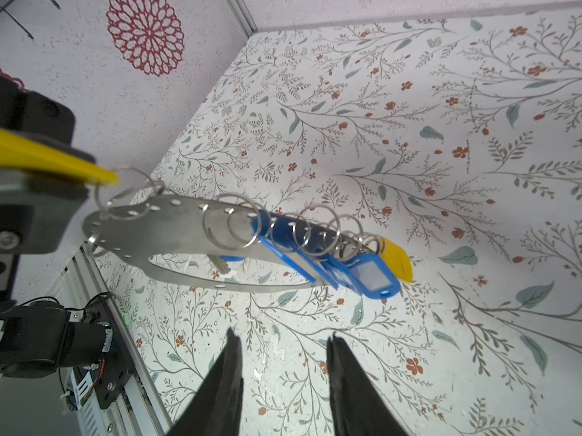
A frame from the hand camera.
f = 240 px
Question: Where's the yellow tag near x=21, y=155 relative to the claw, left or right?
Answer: left

